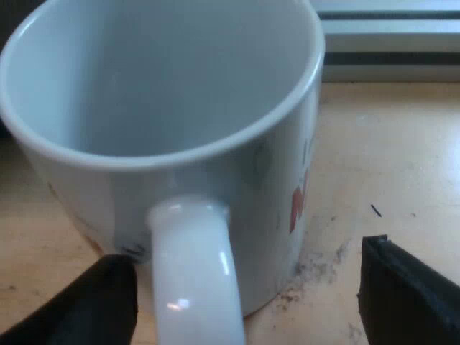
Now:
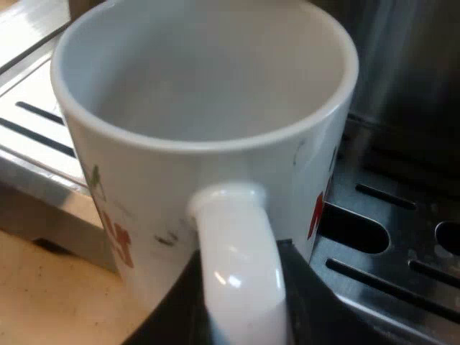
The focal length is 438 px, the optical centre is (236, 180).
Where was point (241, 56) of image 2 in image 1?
out of view
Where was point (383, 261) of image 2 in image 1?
out of view
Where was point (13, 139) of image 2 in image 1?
out of view
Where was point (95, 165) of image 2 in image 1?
moved
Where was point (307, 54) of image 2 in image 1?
out of view
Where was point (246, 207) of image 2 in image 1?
moved
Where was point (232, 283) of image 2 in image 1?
moved
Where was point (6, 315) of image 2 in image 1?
out of view
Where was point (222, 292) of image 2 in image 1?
moved
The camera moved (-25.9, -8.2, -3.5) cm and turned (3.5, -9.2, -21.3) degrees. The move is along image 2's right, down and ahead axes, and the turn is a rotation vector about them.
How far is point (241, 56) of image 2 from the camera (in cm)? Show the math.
Same point in image 1: out of view, so can't triangulate
Depth ≈ 16.0 cm
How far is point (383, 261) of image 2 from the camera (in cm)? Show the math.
Same point in image 1: out of view, so can't triangulate
Depth ≈ 19.9 cm
